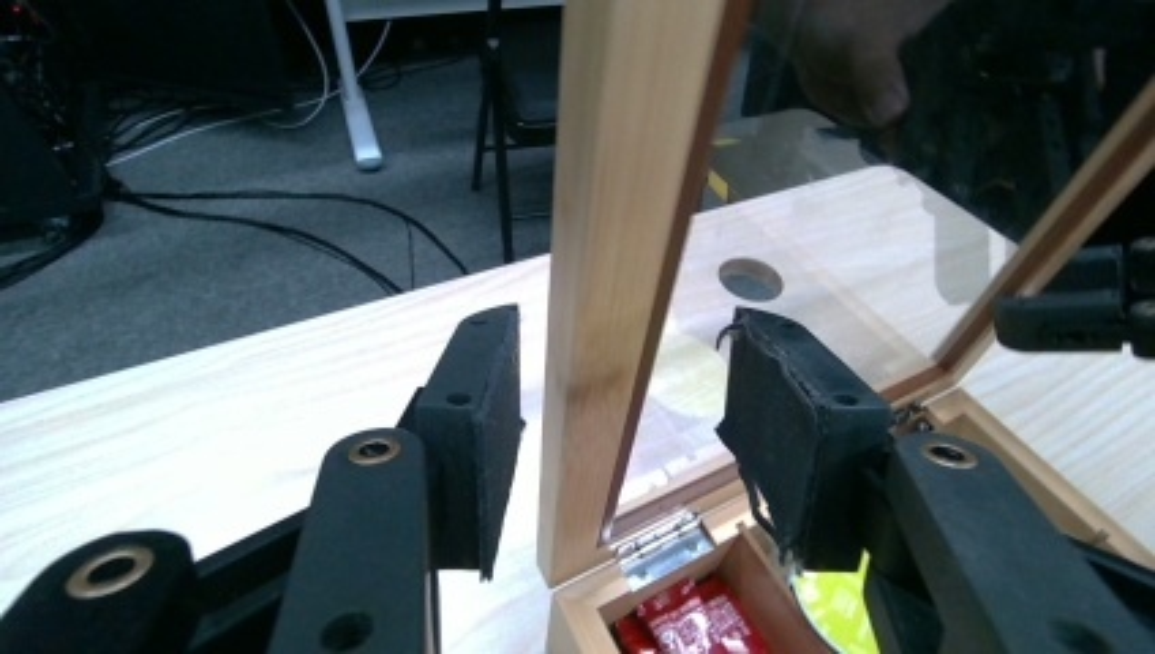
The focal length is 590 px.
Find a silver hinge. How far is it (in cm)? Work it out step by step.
Pixel: (676, 540)
Edges: (621, 570), (701, 528)
Size in the image = sqrt((701 - 621)^2 + (570 - 528)^2) = 90 px
Real size ≈ 3.6 cm
Depth = focal length * real size / size in the image = 590 * 3.6 / 90 = 23.6 cm
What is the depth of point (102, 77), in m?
1.58
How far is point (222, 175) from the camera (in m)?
1.53
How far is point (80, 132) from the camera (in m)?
1.39
